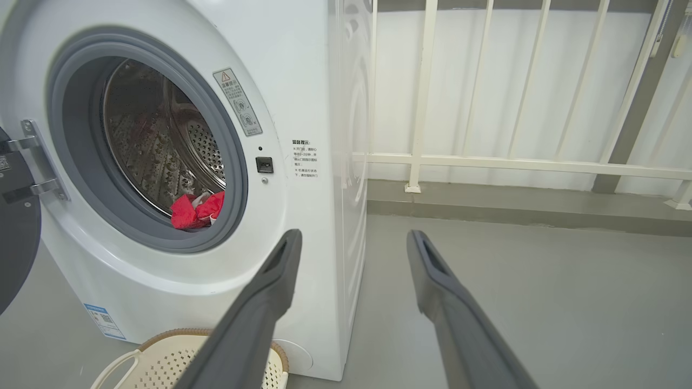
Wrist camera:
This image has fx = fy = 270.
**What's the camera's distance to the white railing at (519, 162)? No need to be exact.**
115 centimetres

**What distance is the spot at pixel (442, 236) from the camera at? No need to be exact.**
106 centimetres

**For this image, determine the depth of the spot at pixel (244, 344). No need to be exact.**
6 centimetres

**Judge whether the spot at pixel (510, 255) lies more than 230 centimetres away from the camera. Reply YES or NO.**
NO

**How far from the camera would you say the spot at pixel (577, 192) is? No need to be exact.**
125 centimetres

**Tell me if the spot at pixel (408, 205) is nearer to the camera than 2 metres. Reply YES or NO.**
YES

